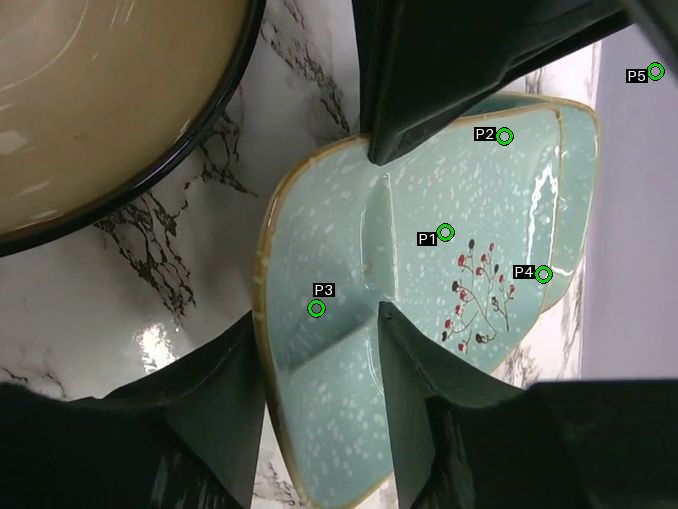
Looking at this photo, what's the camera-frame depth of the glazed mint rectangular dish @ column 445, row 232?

Depth: 19.6 cm.

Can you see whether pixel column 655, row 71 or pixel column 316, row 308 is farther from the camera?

Pixel column 655, row 71, I'd say.

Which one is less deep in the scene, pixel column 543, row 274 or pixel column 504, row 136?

Pretty sure it's pixel column 504, row 136.

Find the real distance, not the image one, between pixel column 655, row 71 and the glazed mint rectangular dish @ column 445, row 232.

Just about 23.8 cm.

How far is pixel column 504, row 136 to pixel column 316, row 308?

12.8 cm or so.

